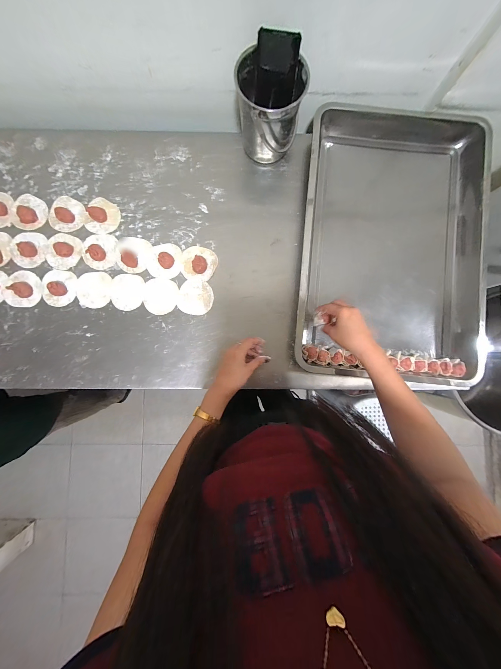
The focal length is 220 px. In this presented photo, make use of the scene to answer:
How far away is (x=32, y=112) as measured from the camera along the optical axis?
1.962 ft

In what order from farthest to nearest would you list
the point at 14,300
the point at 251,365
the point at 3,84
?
the point at 3,84 → the point at 14,300 → the point at 251,365

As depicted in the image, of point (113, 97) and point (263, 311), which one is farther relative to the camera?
point (113, 97)

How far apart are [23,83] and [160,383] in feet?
2.782

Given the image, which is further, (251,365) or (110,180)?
(110,180)

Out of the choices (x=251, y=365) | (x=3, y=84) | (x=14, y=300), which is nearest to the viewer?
(x=251, y=365)

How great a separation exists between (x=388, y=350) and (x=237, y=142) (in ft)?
1.970

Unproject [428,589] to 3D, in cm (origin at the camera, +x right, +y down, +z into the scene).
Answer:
(14.9, 21.3, 18.8)

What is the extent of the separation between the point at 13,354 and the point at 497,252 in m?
1.255

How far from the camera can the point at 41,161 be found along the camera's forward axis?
1.719 ft

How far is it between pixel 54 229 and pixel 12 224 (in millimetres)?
89

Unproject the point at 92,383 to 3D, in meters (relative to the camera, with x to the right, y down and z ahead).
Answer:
(-0.353, 0.108, 0.501)

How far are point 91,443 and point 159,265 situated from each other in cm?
123.0

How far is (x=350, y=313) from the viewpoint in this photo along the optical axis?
1.308 feet

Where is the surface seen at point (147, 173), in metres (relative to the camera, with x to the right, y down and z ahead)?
(-0.243, -0.378, 0.527)

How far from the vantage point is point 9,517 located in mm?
1205

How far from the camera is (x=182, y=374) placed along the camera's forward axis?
503mm

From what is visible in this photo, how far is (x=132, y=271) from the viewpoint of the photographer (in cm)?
51.5

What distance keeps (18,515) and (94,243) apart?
1665mm

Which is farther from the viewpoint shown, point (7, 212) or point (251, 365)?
point (7, 212)

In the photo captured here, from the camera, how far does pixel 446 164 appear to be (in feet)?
1.781

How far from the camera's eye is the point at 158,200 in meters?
0.526

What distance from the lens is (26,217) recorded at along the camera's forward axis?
0.509 meters
